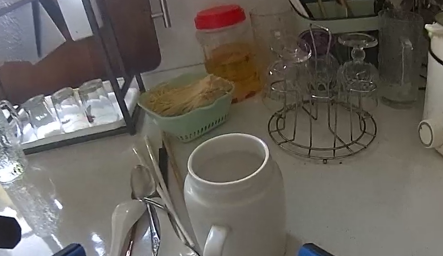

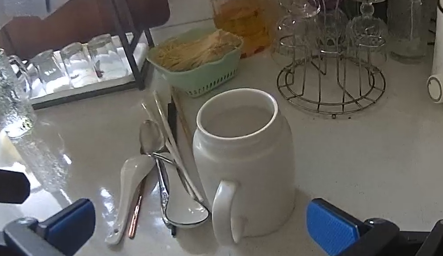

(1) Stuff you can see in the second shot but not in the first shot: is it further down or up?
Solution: Down.
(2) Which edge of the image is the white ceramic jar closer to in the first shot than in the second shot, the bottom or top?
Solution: Bottom.
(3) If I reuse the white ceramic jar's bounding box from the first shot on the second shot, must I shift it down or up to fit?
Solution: Up.
